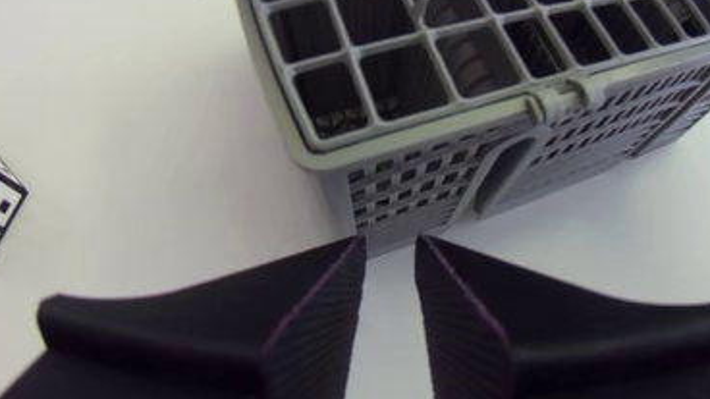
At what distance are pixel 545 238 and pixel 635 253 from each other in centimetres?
5.2

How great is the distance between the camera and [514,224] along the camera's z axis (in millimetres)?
197

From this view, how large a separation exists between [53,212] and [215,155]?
0.106m

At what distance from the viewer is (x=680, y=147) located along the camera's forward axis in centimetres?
20.5

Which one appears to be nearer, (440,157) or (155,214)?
(440,157)

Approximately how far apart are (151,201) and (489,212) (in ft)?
0.540

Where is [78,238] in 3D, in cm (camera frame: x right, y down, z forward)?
(-14.8, 2.6, 20.1)

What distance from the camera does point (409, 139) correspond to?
87 millimetres

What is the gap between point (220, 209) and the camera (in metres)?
0.205

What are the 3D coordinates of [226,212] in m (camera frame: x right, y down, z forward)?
(-0.061, 0.008, 0.204)

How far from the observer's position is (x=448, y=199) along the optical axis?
14.5cm

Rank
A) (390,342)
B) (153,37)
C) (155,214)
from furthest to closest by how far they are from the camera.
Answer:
(153,37), (155,214), (390,342)

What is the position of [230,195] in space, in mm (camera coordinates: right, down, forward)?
(-60, -1, 207)

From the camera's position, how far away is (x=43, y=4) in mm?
262

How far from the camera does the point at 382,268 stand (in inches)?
7.62

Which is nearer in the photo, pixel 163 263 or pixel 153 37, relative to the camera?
pixel 163 263

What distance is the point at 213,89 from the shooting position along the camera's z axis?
0.227m

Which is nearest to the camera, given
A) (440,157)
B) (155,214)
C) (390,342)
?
(440,157)

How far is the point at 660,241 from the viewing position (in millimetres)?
189

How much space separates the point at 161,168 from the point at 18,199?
103 mm

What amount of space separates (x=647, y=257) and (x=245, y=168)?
20.9 cm

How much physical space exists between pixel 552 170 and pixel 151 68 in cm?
22.4
